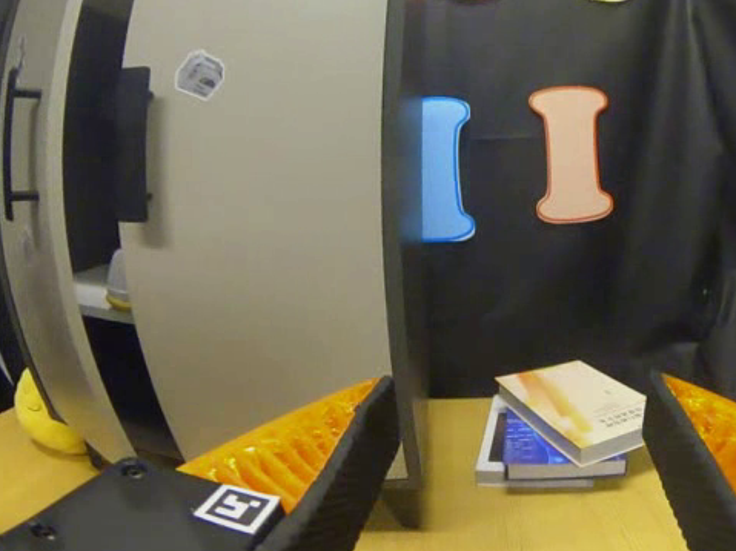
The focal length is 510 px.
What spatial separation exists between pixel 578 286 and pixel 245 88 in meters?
0.824

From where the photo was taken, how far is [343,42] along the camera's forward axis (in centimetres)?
38.9

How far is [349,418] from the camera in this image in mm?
136

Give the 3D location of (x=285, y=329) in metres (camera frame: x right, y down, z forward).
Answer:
(-0.080, 0.059, 0.461)

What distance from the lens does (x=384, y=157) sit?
425mm

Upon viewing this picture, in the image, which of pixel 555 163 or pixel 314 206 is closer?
pixel 314 206

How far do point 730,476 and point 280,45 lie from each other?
439mm

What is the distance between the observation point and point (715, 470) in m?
0.081

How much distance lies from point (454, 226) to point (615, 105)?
455 mm

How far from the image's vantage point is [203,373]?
1.538ft

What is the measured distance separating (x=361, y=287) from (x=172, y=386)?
0.236 metres

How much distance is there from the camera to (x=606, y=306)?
0.981 m

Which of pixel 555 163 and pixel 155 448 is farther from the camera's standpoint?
pixel 555 163

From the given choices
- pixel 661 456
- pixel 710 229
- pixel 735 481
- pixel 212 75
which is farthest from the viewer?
pixel 710 229

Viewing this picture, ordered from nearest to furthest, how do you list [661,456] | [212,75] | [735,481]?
[735,481] → [661,456] → [212,75]

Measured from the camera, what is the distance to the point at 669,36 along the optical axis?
81.1cm

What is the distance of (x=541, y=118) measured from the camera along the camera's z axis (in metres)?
0.897

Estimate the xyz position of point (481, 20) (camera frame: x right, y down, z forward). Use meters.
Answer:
(0.209, -0.594, 0.867)

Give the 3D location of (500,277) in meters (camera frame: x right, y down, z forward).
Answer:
(0.268, 0.006, 0.981)

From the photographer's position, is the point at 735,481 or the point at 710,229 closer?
the point at 735,481

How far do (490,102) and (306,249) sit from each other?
25.93 inches

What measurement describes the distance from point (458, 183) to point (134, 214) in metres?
0.675

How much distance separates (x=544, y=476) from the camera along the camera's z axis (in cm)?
61.5
